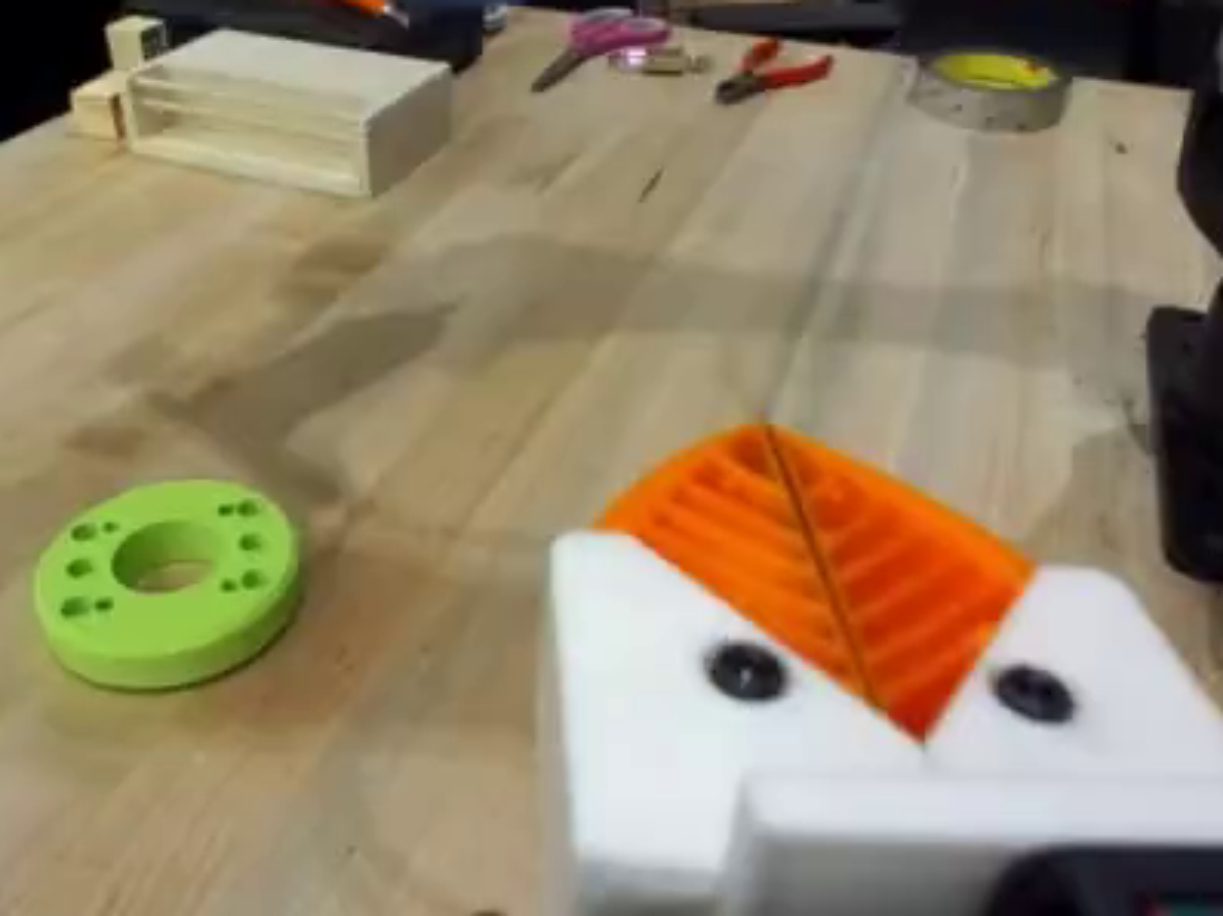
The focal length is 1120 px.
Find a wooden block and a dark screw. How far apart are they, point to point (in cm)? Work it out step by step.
Wooden block: at (278, 112), depth ~ 69.7 cm
Dark screw: at (742, 668), depth ~ 11.2 cm
Gap in the image plane ~ 25.2 cm
Depth gap = 69.7 - 11.2 = 58.5 cm
Straight-line distance = sqrt(gap in the image plane**2 + depth gap**2) = sqrt(25.2**2 + 58.5**2) = 63.7 cm
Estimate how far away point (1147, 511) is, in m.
0.440
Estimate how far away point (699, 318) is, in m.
0.562
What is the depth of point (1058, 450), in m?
0.473
